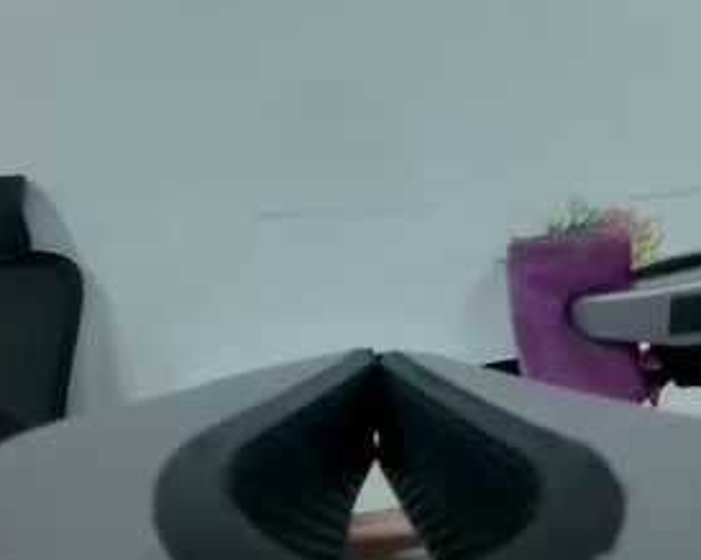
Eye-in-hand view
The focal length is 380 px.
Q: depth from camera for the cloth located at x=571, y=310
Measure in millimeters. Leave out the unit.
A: 208
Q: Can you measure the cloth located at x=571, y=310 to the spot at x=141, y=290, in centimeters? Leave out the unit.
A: 71.4
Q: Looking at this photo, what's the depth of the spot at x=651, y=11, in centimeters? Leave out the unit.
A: 59.6
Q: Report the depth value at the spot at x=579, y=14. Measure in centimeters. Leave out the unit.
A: 60.0
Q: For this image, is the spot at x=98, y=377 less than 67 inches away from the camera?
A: yep
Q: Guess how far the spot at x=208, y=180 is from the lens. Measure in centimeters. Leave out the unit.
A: 66.3
